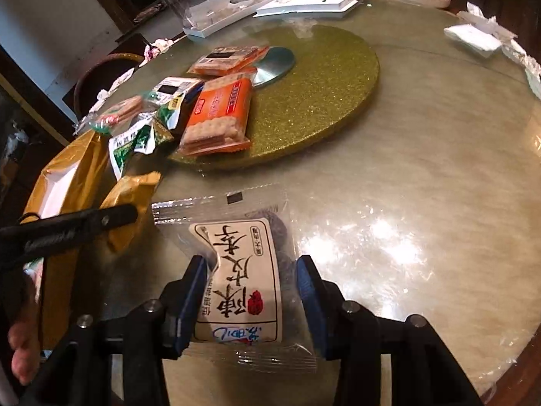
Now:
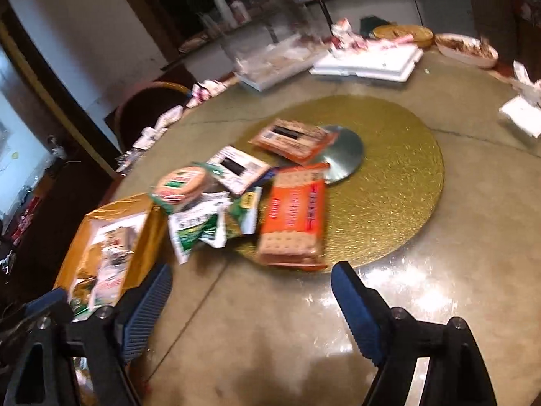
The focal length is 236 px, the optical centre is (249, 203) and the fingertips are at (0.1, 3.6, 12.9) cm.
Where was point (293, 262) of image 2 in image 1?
[215, 145]
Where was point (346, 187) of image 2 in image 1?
[276, 87]
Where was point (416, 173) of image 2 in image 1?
[349, 70]
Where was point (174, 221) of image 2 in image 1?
[112, 143]
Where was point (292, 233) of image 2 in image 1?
[213, 120]
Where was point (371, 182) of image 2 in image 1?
[300, 81]
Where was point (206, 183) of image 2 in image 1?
[143, 106]
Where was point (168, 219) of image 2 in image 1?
[108, 144]
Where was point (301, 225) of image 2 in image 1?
[222, 111]
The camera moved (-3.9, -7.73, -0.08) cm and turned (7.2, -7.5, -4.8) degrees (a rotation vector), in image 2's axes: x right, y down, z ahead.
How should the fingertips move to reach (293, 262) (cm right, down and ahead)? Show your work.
Same point in image 1: (215, 145)
Lens distortion: small
Corrected for the turn = (215, 145) rotated by (-7.2, 7.5, 4.8) degrees = (250, 175)
Parallax in y = 175 − 262 = -87 px
Pixels from centre = 175 − 203 = -28 px
Depth = (focal length × move down − pixels from centre × move ahead) / parallax = (236 × (-7.73) − (-28) × (-0.08)) / (-87) = (-1824.28 − 2.24) / (-87) = -1826.52 / (-87) = 21.0 cm
Right of the camera ≈ 4.0 cm
Down from the camera ≈ 5.5 cm
From the fingertips = (right, down, depth) − fingertips = (4.0, 5.5, 21.0) − (0.1, 3.6, 12.9) = (3.9, 1.9, 8.1) cm
Is that point where the fingertips would close? no
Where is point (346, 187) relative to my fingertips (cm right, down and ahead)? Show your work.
Same point in image 1: (276, 87)
Lens distortion: too large to triangulate
Depth by eye ≈ 25.2 cm
Right of the camera ≈ 11.1 cm
Down from the camera ≈ -1.8 cm
From the fingertips = (right, down, depth) − fingertips = (11.1, -1.8, 25.2) − (0.1, 3.6, 12.9) = (11.0, -5.4, 12.3) cm
Is that point where the fingertips would close? no
